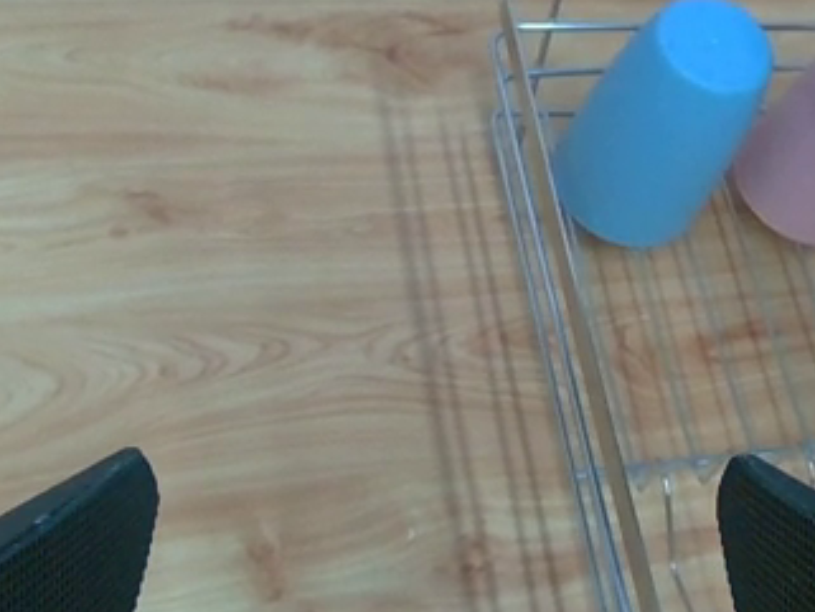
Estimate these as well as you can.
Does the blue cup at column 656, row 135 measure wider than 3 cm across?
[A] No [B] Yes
[B] Yes

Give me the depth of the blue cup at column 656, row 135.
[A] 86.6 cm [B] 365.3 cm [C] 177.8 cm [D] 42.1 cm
[D] 42.1 cm

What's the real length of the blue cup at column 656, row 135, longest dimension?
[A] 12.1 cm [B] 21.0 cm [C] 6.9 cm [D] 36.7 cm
[A] 12.1 cm

